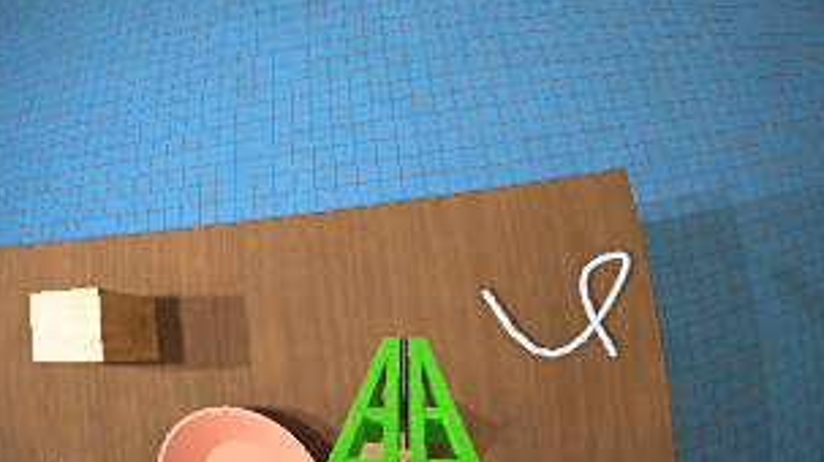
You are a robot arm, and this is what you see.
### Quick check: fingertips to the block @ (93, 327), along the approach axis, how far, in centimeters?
roughly 12.7 centimeters

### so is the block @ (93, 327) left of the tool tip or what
yes

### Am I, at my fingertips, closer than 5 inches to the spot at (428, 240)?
no

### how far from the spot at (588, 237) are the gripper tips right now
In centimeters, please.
roughly 27.4 centimeters

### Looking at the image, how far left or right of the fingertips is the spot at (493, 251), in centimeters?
6.7 centimeters to the right

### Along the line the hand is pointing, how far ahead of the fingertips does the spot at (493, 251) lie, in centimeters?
roughly 21.9 centimeters

